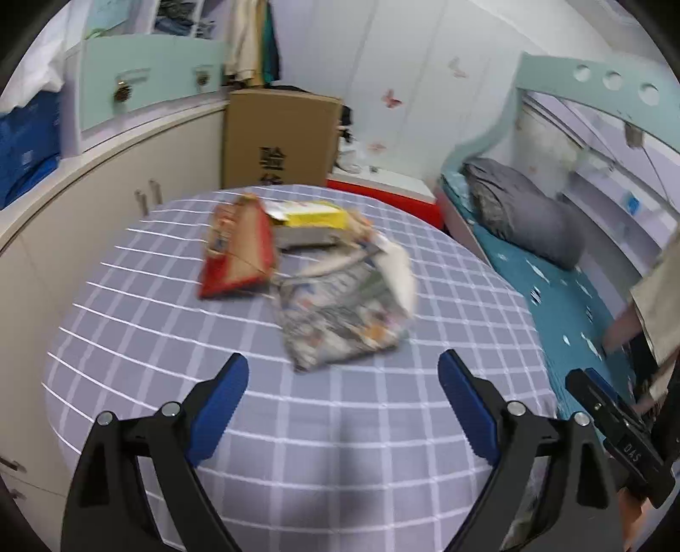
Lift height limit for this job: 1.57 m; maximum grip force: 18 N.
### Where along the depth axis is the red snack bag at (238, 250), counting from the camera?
0.224 m

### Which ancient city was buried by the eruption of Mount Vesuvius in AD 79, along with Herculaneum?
Pompeii

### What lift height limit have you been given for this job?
1.57 m

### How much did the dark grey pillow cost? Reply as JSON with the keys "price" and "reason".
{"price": null, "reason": "The photo doesn't show what the pillow cost."}

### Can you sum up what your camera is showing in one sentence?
My gripper is open over a surface with a white grid pattern, where a few packets and other items lie in a pile, with cabinets, a box and a bed around it.

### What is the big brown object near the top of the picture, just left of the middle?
It is a cardboard box.

